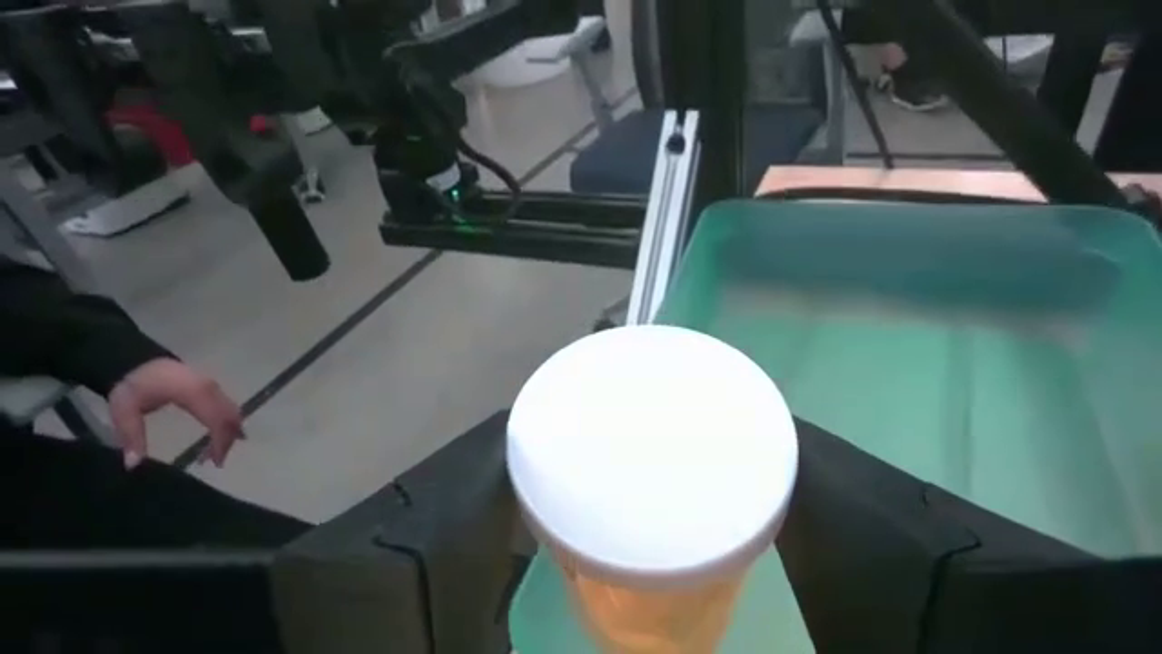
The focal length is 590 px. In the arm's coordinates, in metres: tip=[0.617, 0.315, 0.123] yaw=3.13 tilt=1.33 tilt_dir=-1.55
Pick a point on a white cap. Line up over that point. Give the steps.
White cap: pixel (652, 445)
Where the gripper would land: (639, 429)
Offset right in the picture ≈ 0.002 m
Offset up in the picture ≈ -0.018 m
Picture right, in the arm's axes = (cos(yaw), sin(yaw)) = (cos(3.13), sin(3.13)) = (-1.000, 0.012)
Picture up, in the arm's axes = (-sin(yaw), cos(yaw)) = (-0.012, -1.000)
Move = offset right × picture right + offset up × picture up = 0.002 × (-1.000, 0.012) + (-0.018) × (-0.012, -1.000) = (-0.002, 0.018) m
Target = tip + move = (0.617, 0.315) + (-0.002, 0.018) = (0.615, 0.333) m
Length of the move = √((-0.002)² + 0.018²) = 0.018 m
Lined up before moving (within 0.02 m)? 0.018 < 0.02, so yes
